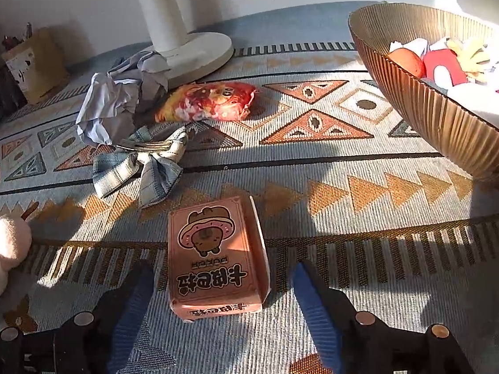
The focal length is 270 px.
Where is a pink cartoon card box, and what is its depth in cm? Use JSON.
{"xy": [219, 268], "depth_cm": 11.9}
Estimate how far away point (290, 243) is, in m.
0.142
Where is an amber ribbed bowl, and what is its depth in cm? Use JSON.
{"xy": [384, 19], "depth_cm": 19.5}
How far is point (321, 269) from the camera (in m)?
0.129
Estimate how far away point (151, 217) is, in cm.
17.3
